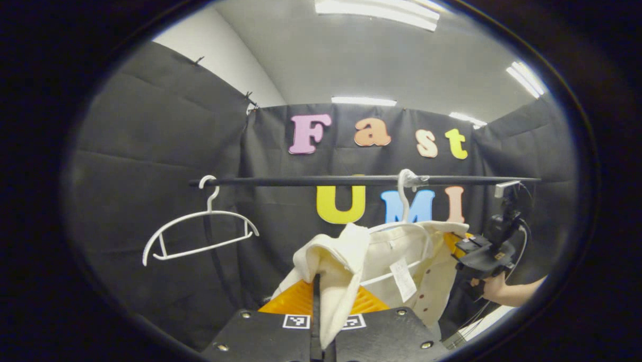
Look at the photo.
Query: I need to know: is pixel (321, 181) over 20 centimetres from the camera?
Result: Yes.
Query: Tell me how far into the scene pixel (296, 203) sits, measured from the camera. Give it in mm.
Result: That's 1012 millimetres.
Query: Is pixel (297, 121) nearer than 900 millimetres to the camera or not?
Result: No.
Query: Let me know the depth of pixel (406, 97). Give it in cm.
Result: 218.8 centimetres, roughly.
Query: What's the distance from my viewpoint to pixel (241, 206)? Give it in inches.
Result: Around 39.8 inches.
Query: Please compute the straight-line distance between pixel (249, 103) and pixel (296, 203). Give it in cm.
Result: 118.6 centimetres
